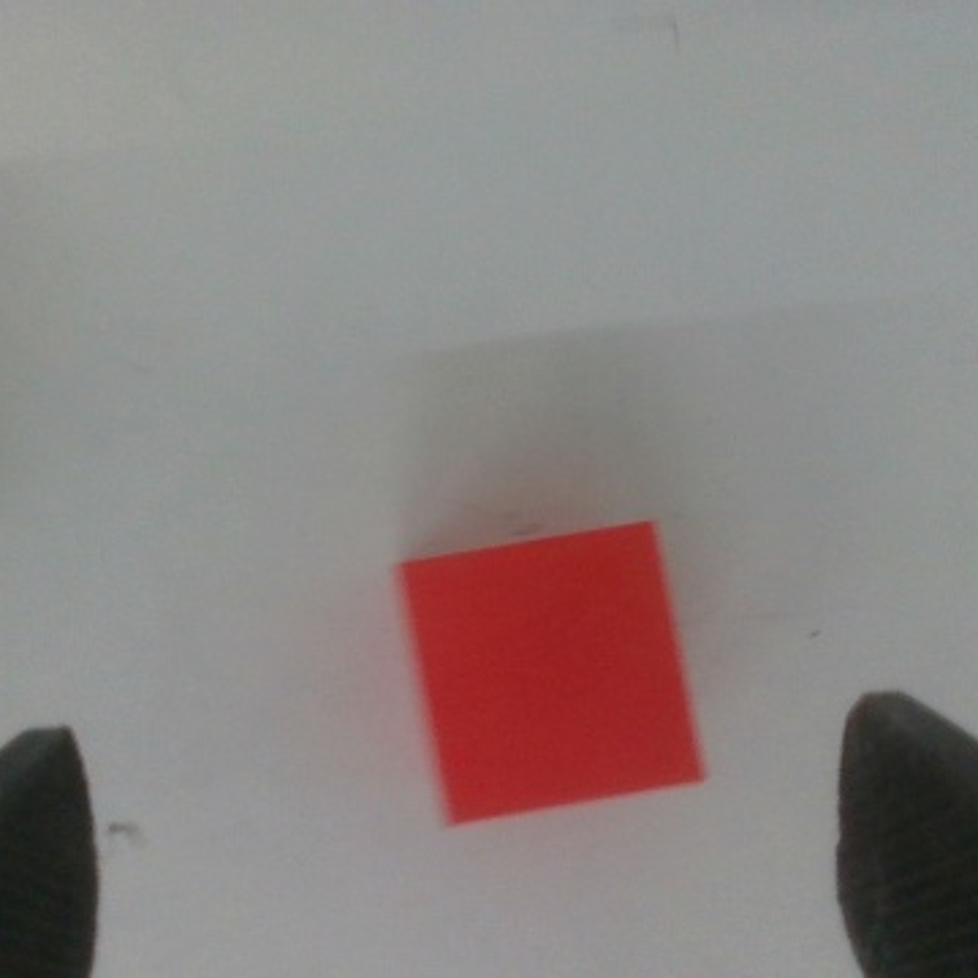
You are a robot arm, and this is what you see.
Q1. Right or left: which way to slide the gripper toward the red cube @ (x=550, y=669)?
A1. Right for the red cube @ (x=550, y=669).

